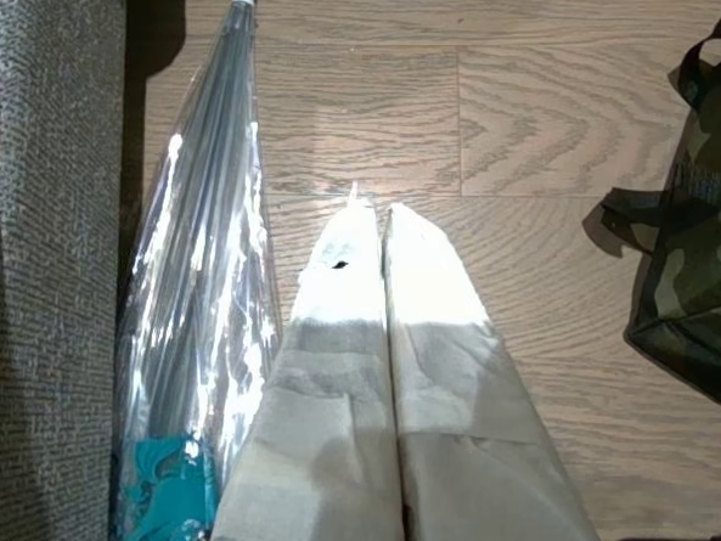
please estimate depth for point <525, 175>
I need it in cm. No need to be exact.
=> about 67 cm
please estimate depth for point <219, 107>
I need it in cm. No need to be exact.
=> about 63 cm
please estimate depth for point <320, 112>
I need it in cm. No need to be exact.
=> about 67 cm
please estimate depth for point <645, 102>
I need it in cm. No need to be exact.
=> about 69 cm
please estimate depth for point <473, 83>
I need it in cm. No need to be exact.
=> about 68 cm
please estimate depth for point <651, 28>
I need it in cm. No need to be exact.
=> about 70 cm
